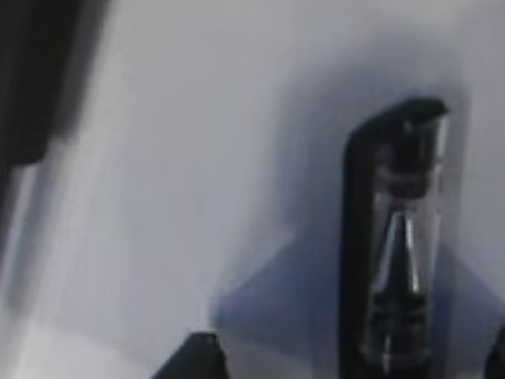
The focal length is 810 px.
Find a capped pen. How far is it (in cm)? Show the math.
Pixel: (394, 316)
Edge pixels: (338, 351), (429, 358)
Size in the image = sqrt((429 - 338)^2 + (358 - 351)^2) = 91 px
True size ≈ 1.3 cm
Distance = focal length * true size / size in the image = 810 * 1.3 / 91 = 11.6 cm
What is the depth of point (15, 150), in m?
0.105
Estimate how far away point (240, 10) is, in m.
0.103
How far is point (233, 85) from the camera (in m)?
0.107
